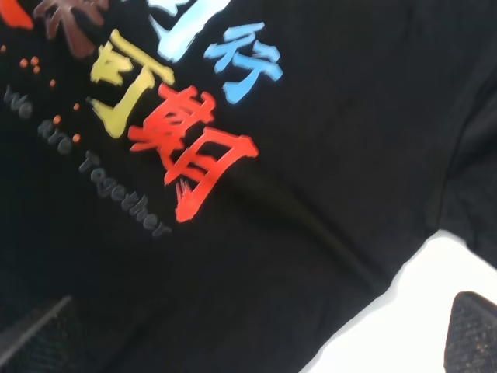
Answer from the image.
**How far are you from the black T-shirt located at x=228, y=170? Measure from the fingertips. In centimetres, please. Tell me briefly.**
The black T-shirt located at x=228, y=170 is 15.3 cm away.

